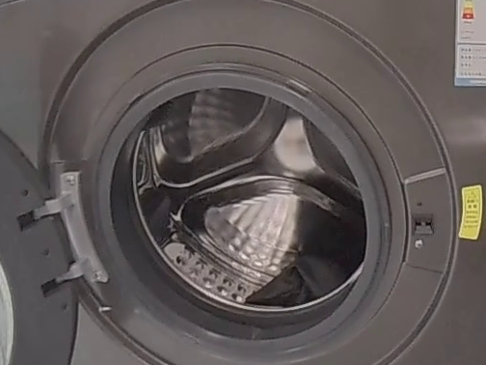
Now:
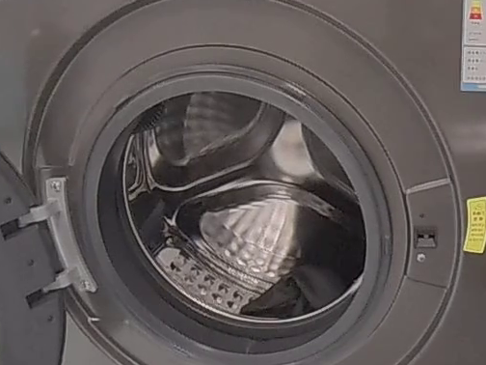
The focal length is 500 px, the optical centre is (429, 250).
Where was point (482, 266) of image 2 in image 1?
[477, 252]
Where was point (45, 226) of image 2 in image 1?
[59, 218]
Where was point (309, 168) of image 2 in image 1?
[310, 163]
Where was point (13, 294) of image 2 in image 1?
[29, 283]
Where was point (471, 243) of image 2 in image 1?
[465, 230]
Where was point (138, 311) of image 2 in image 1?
[148, 300]
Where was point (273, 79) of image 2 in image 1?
[278, 76]
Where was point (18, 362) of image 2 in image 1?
[33, 349]
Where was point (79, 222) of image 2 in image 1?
[92, 215]
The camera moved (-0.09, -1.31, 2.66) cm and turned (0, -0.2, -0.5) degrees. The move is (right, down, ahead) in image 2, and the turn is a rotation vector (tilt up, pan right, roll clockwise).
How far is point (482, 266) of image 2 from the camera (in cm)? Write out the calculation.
Match in image 1: (477, 252)
Lens distortion: small
Without the rotation = (477, 252) rotated by (0, 0.2, 0.5) degrees = (479, 252)
Disparity in y = 252 - 266 = -14 px
Pixels from centre = 252 - 250 = 2 px
Depth = (focal length · move down - pixels from centre · move ahead) / disparity = (500 · (-1.31) - 2 · 2.66) / (-14) = (-655 - 5.32) / (-14) = -660.32 / (-14) = 47.2 cm
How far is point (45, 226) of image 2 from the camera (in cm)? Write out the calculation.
Match in image 1: (59, 218)
Lens distortion: too large to triangulate
Estimated depth ≈ 44.0 cm
